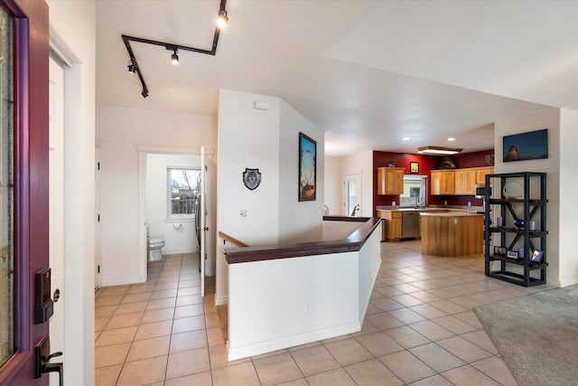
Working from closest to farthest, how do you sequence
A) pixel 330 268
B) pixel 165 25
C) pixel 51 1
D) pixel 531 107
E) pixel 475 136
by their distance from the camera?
pixel 51 1
pixel 165 25
pixel 330 268
pixel 531 107
pixel 475 136

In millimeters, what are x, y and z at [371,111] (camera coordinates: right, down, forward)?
(1250, -1229, 4043)

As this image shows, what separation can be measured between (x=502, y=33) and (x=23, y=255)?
334 centimetres

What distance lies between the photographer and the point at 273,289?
229 cm

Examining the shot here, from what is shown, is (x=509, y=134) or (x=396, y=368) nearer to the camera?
(x=396, y=368)

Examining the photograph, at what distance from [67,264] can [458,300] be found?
13.1 feet

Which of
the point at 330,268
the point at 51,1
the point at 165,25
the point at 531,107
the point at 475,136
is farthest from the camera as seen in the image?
the point at 475,136

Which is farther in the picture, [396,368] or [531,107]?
[531,107]

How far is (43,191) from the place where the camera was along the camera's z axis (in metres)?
0.85

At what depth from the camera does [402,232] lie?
7.54m

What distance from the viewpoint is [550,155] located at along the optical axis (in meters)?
3.86

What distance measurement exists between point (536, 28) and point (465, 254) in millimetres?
4915

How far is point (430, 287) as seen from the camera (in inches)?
153

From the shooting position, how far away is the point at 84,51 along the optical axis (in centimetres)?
147

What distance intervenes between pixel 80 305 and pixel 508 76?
4321 millimetres

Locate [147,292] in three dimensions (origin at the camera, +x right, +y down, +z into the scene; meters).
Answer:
(-1.93, 1.36, 3.65)

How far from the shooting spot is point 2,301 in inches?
28.4

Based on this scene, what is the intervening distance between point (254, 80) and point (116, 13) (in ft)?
4.42

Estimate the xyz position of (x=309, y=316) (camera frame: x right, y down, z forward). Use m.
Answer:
(0.18, 1.13, 2.43)

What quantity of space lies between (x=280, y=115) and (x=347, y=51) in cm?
131

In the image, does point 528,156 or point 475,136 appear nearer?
point 528,156

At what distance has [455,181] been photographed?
7922 mm

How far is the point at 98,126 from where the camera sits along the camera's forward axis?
12.7ft
